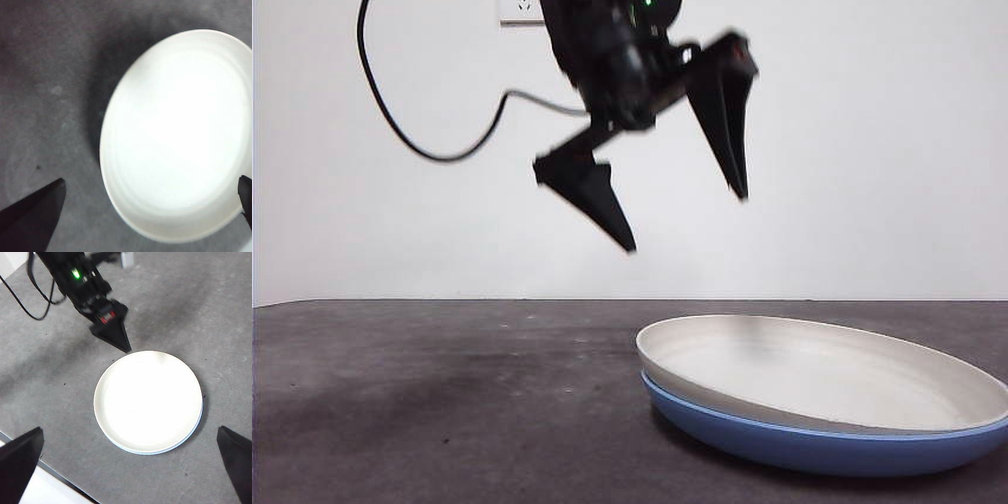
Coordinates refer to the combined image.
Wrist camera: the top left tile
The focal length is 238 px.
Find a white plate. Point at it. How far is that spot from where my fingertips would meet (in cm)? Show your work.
Where the fingertips would meet: pixel (155, 183), depth ≈ 12.3 cm
White plate: pixel (191, 126), depth ≈ 25.2 cm
Forward = object depth - fingertip depth = 25.2 - 12.3 = 12.9 cm
Right of the fingertips ≈ 4.0 cm
Down from the fingertips ≈ -2.9 cm
Straight-line distance = √(forward² + right² + down²) = √(12.9² + 4.0² + (-2.9)²) = 13.8 cm
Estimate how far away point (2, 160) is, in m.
0.198
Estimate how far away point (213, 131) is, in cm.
26.6
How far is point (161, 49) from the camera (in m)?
0.210
